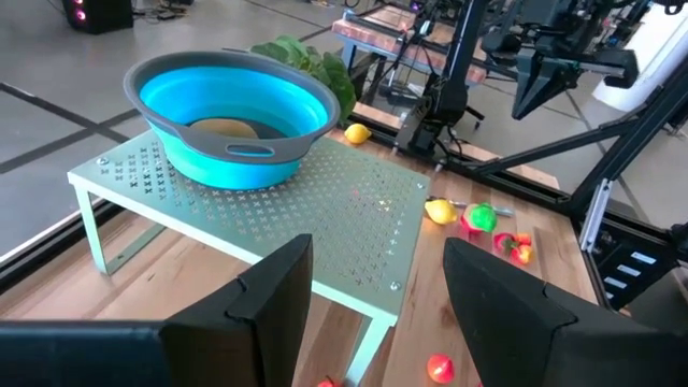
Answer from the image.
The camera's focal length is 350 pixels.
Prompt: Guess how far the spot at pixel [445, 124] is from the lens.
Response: ~76.1 cm

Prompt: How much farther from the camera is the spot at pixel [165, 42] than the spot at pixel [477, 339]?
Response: ~298.7 cm

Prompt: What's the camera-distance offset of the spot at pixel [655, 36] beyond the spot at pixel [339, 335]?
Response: ~293.2 cm

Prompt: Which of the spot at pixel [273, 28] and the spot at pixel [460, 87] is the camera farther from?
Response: the spot at pixel [273, 28]

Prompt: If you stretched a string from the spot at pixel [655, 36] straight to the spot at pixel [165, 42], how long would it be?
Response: ~462.6 cm

